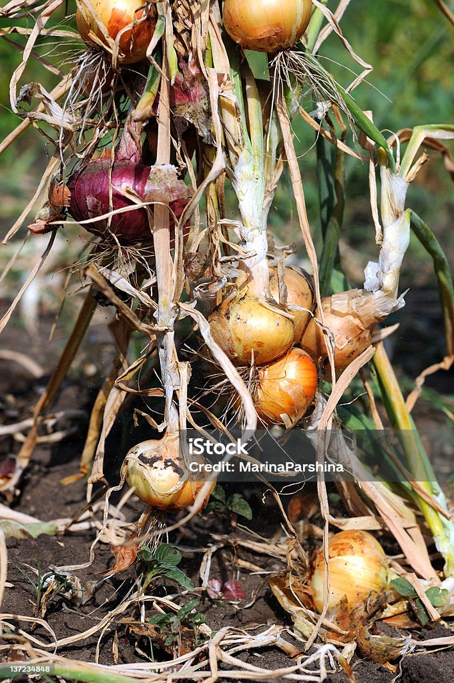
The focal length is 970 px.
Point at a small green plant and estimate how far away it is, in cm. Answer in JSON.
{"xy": [416, 601], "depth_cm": 66.9}
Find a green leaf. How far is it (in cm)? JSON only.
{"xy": [367, 125], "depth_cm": 65.5}
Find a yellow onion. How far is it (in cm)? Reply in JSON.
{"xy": [162, 475], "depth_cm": 61.5}
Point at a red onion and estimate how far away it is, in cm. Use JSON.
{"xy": [121, 183], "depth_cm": 62.9}
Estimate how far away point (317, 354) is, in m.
0.676
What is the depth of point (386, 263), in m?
0.669
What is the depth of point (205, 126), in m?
0.644
